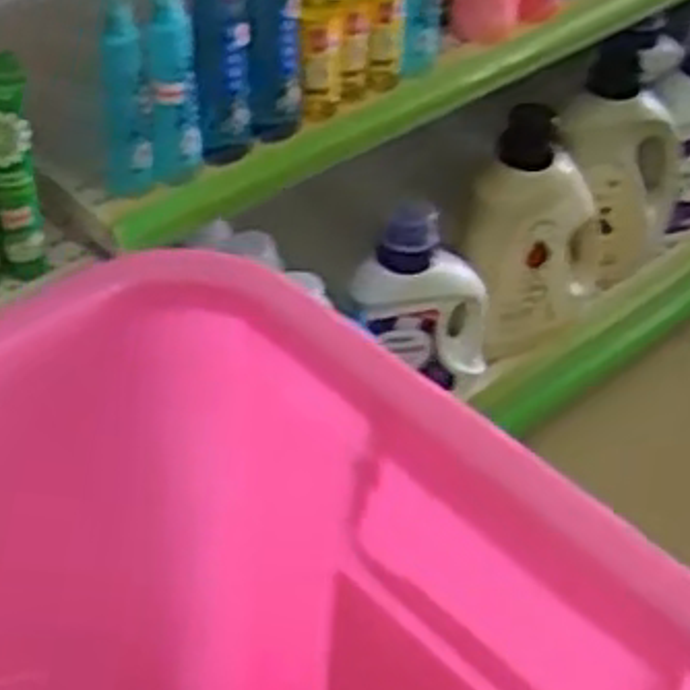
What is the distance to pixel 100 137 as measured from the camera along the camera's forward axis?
87.2cm

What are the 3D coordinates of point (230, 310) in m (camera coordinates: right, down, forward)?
(-0.046, -0.014, 0.483)

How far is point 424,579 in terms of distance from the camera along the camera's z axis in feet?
1.554

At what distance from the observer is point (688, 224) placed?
56.21 inches

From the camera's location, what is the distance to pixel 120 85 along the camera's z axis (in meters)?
0.836

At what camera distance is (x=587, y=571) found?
0.403 m

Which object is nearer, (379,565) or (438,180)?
(379,565)

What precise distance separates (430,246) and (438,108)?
0.162 m

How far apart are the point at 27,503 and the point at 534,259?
0.721m

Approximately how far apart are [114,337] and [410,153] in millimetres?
1086

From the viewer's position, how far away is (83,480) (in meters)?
0.602

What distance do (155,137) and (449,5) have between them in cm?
32.6

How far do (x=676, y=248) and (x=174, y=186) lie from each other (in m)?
0.762

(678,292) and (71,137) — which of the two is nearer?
(71,137)

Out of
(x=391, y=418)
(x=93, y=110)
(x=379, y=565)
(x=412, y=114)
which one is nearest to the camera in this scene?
(x=391, y=418)

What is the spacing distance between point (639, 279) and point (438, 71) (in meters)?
0.511

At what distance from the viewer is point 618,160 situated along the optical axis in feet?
4.205

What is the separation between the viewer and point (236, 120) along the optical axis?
0.901 m

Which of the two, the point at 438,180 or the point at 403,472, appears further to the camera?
the point at 438,180

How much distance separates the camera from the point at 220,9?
835 millimetres

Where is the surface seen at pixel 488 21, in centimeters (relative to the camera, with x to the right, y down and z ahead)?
(12.7, -28.4, 104.7)

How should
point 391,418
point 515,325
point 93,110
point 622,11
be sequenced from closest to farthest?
1. point 391,418
2. point 93,110
3. point 622,11
4. point 515,325

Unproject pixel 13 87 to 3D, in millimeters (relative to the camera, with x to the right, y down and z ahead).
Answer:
(-218, -169, 775)
